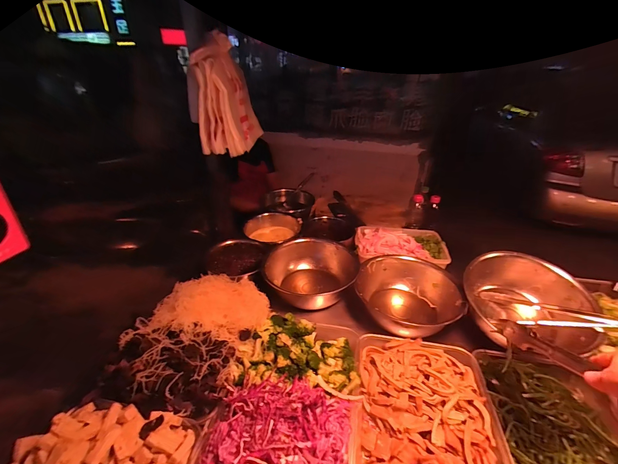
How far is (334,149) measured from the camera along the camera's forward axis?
2179 mm

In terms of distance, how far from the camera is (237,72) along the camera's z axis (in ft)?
2.523

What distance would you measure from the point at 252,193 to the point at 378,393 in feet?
5.428

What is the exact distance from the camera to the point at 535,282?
30.61 inches

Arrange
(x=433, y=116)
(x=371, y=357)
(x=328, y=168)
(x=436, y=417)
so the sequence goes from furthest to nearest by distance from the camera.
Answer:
(x=328, y=168) > (x=433, y=116) > (x=371, y=357) > (x=436, y=417)

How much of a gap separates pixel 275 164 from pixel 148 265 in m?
1.192

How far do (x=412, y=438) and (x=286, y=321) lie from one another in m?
0.336

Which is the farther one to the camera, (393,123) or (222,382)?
(393,123)

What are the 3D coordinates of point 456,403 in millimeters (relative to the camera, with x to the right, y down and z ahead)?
(278, 324, 553)

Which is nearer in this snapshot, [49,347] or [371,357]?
[371,357]

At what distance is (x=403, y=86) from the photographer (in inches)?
73.99

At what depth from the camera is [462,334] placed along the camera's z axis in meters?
0.783

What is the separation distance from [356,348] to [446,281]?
33.4 cm

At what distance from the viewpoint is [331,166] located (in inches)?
88.27

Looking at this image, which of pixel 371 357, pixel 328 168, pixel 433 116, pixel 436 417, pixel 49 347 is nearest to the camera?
pixel 436 417

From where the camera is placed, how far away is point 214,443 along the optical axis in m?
0.496

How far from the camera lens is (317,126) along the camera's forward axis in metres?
2.078

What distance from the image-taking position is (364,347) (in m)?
0.686

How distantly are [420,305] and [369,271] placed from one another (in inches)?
6.99

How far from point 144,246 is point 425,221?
1088 millimetres

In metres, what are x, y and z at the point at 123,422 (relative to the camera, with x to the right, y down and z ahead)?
(-0.309, 0.317, 0.485)

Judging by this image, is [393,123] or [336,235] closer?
[336,235]

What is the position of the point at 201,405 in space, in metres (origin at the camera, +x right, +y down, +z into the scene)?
(-0.200, 0.322, 0.545)
